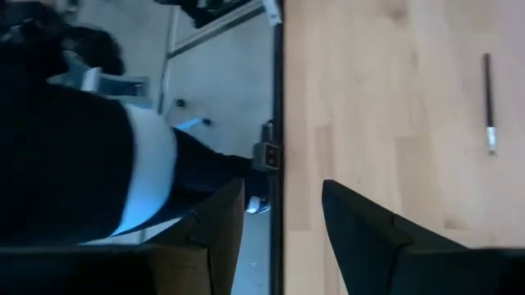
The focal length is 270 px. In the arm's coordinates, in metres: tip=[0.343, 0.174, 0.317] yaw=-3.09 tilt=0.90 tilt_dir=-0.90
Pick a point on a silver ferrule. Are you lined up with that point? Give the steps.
Silver ferrule: at (490, 129)
Spot straight below the gripper: (410, 222)
Error right in the picture: about 0.109 m
Error up in the picture: about 0.111 m
Picture right, in the arm's axes = (cos(yaw), sin(yaw)) = (cos(-3.09), sin(-3.09)) = (-0.999, -0.052)
Picture up, in the arm's axes = (-sin(yaw), cos(yaw)) = (0.052, -0.999)
Move = error right * picture right + error up * picture up = 0.109 * (-0.999, -0.052) + 0.111 * (0.052, -0.999) = (-0.103, -0.117) m
Target = tip + move = (0.343, 0.174) + (-0.103, -0.117) = (0.240, 0.057) m
Length of the move = sqrt((-0.103)^2 + (-0.117)^2) = 0.156 m
Lined up (within 0.02 m)? 0.156 >= 0.02, so no
